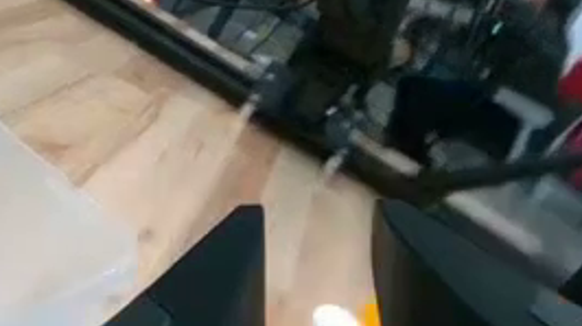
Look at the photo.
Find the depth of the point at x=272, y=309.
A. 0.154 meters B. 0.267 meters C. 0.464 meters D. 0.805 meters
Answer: C
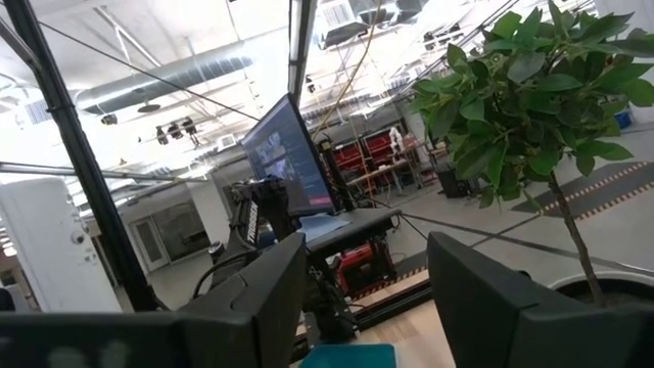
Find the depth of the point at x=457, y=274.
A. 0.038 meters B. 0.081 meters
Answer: B
